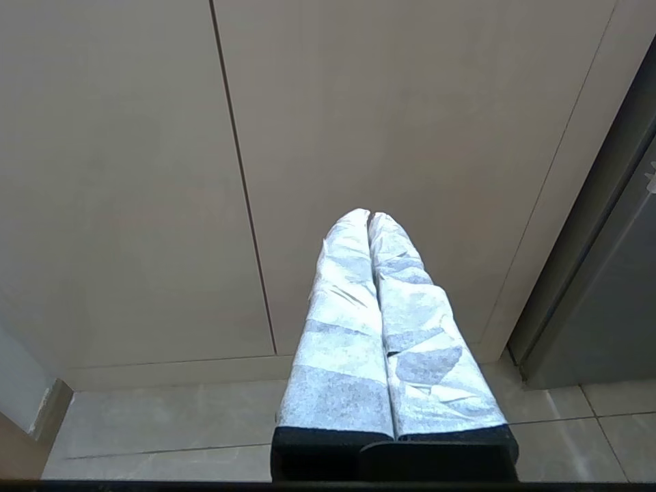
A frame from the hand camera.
Operator: Please tell me the depth of the spot at (568, 236) as seen from the camera.
A) 42 centimeters
B) 82 centimeters
C) 158 centimeters
D) 305 centimeters
Robot: B
Operator: In terms of depth, which comes first from the camera: the spot at (293, 161) or the spot at (288, 331)?
A) the spot at (288, 331)
B) the spot at (293, 161)
Robot: B
Operator: Which of the two, the spot at (361, 188) or the spot at (209, 326), is further from the camera?
A) the spot at (361, 188)
B) the spot at (209, 326)
Robot: B
Operator: How far apart are the spot at (424, 216) and the spot at (288, 331) in real space, point to point?
A) 14 centimeters
B) 24 centimeters
C) 40 centimeters
Robot: C
Operator: How far does the spot at (309, 164) sit from the spot at (209, 326)?
A) 12 centimeters
B) 45 centimeters
C) 6 centimeters
D) 24 centimeters
Robot: B
Operator: Next, the distance between the spot at (361, 188) and the spot at (293, 161).
A) 12 centimeters
B) 17 centimeters
Robot: A
Operator: What's the camera depth reading for the spot at (309, 164)?
A) 274 centimeters
B) 65 centimeters
C) 133 centimeters
Robot: B
